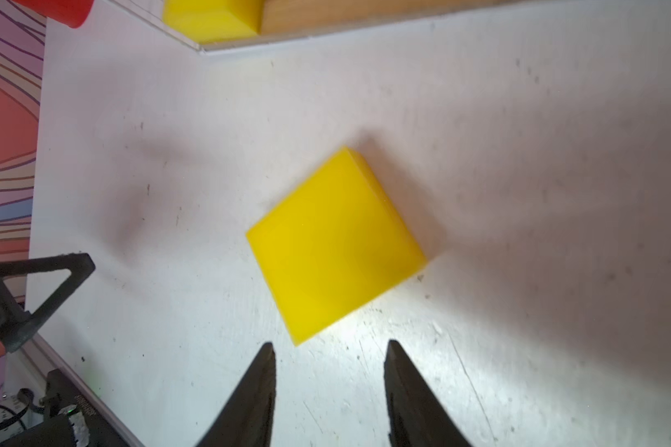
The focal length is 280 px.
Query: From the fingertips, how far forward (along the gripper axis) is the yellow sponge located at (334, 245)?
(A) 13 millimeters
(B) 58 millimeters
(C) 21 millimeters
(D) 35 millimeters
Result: B
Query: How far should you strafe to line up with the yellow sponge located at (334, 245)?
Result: Right 6 millimeters.
